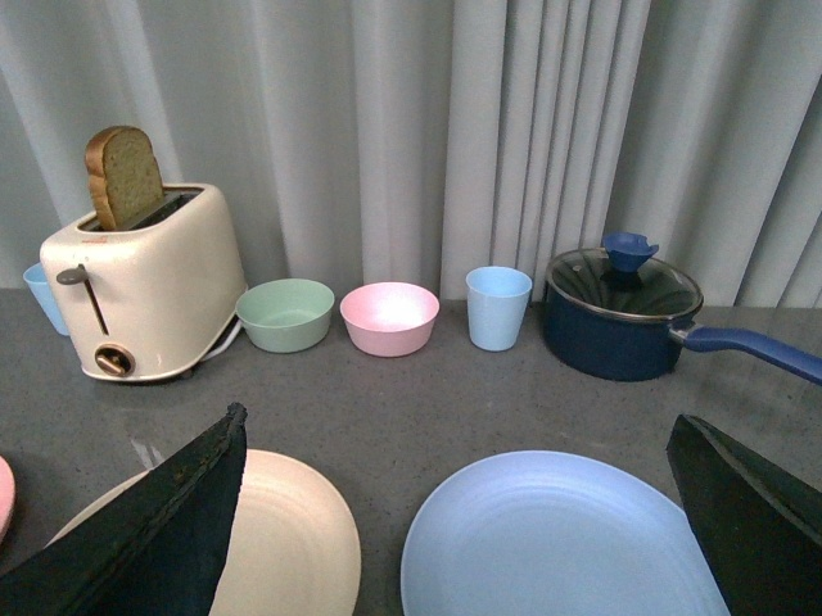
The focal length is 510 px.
With respect to the blue plate at <527, 533>, the fingertips show up on the left side of the frame.
From the cream plate at <292, 565>, the jaws are off to the right as seen in the photo.
best vertical move in the frame to get away from the cream plate at <292, 565>: up
